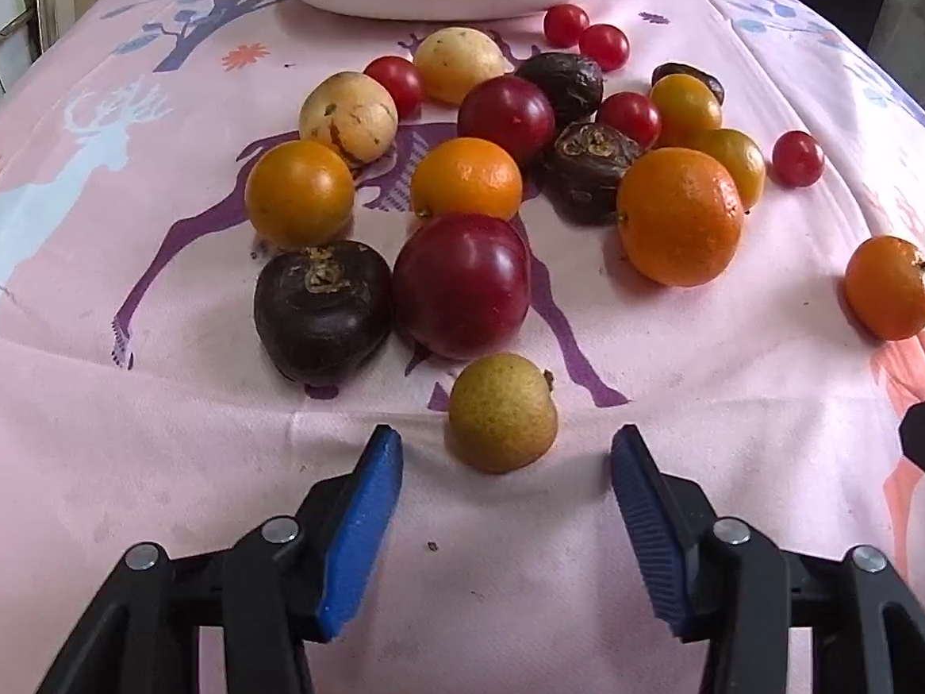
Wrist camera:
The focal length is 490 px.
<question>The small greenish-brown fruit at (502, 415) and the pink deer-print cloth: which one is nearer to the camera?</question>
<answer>The small greenish-brown fruit is nearer the lens.</answer>
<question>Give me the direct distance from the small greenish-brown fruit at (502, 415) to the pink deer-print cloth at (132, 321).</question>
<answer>They're about 13.5 cm apart.</answer>
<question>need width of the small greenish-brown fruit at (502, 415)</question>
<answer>Roughly 2.5 cm.</answer>
